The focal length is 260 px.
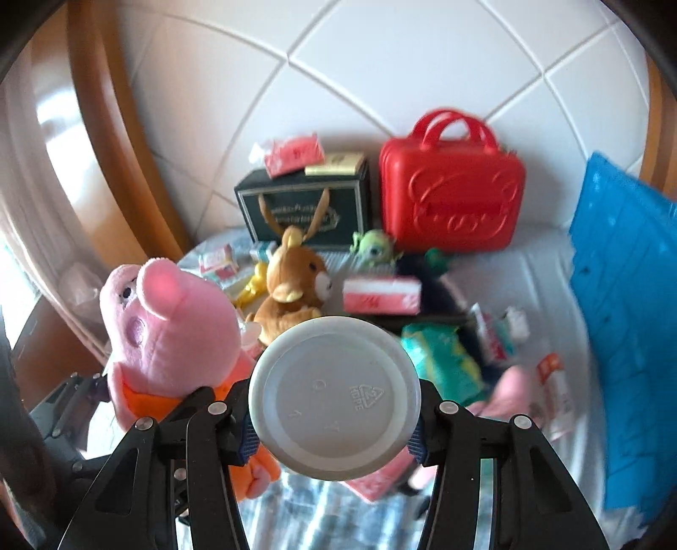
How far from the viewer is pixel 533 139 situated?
0.45 m

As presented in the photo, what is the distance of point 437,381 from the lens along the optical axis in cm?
27.2

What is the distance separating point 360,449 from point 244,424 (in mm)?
39

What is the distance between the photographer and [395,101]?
1.428ft

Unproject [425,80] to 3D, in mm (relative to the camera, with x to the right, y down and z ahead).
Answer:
(199, -452, 409)

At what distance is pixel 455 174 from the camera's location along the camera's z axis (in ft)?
1.36

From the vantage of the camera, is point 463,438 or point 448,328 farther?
point 448,328

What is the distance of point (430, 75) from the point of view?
0.40 meters

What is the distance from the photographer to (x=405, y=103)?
0.44 m

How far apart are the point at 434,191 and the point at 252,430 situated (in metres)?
0.48

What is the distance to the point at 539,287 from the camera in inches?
17.09

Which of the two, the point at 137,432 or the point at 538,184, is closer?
the point at 137,432

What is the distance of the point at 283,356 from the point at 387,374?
0.112ft

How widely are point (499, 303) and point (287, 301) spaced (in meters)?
0.39

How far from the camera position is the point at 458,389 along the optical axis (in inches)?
10.52

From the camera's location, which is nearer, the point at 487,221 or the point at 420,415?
the point at 420,415

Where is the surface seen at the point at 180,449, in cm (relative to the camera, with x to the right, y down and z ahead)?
(-4.9, 5.2, 6.1)

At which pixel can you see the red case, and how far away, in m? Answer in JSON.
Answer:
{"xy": [451, 199], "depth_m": 0.445}
